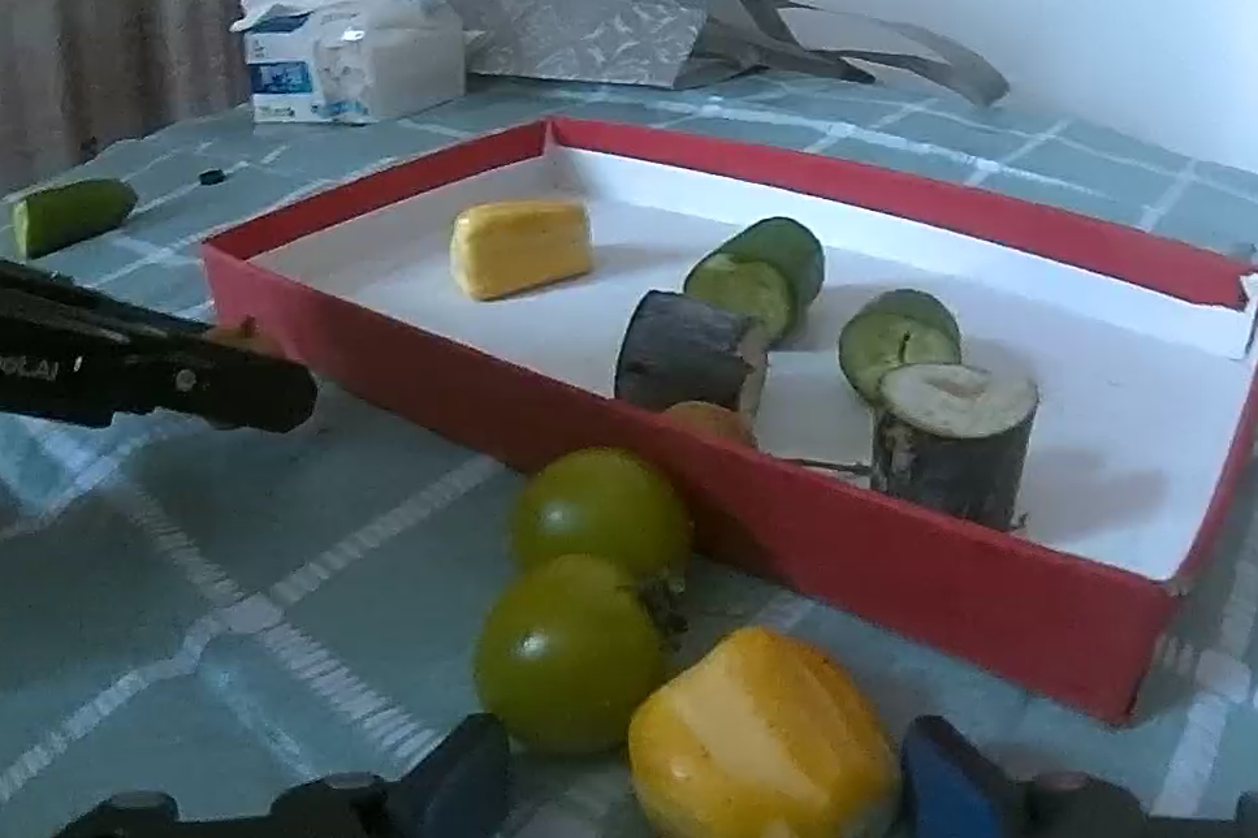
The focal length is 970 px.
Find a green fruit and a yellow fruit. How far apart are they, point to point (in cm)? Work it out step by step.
Green fruit: pixel (571, 649), depth ≈ 15.2 cm
Yellow fruit: pixel (766, 767), depth ≈ 13.9 cm
Offset across the image ≈ 3.4 cm
Depth offset = 15.2 - 13.9 = 1.3 cm
Distance = √(offset across the image² + depth offset²) = √(3.4² + 1.3²) = 3.6 cm
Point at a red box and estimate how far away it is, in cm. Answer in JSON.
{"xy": [1157, 337], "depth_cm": 29.7}
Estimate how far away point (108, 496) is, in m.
0.228
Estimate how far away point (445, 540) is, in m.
0.218
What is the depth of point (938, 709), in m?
0.175
